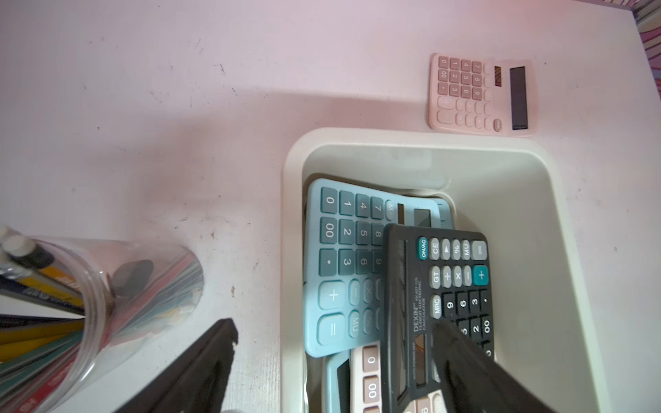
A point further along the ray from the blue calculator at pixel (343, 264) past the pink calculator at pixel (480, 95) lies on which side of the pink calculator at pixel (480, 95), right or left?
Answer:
right
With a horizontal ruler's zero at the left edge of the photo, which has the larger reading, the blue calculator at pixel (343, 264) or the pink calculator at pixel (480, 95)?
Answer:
the pink calculator
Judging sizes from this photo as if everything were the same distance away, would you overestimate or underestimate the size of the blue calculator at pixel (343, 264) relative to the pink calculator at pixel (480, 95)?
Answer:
overestimate
